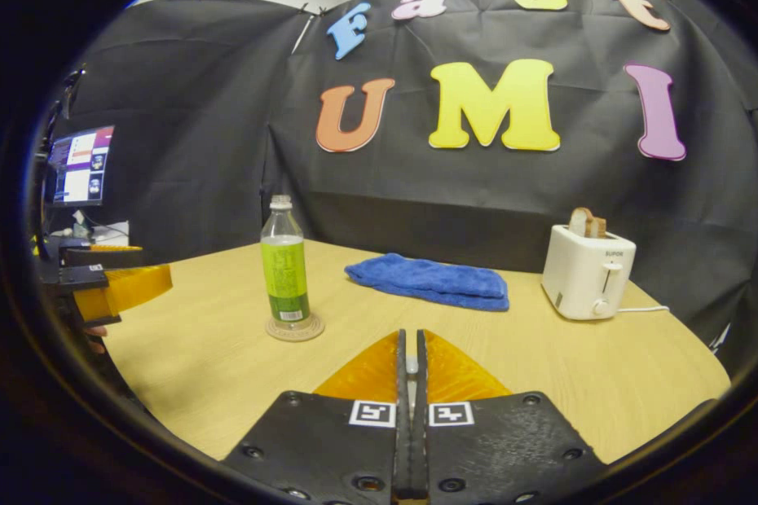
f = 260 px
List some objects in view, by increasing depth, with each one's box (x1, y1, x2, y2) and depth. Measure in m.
1. green plastic bottle: [261, 195, 311, 330], 0.306 m
2. round cork coaster: [265, 314, 324, 342], 0.343 m
3. white toaster: [541, 226, 636, 320], 0.363 m
4. blue towel: [345, 253, 509, 311], 0.506 m
5. yellow letter: [429, 59, 560, 151], 0.572 m
6. orange letter: [316, 78, 395, 152], 0.837 m

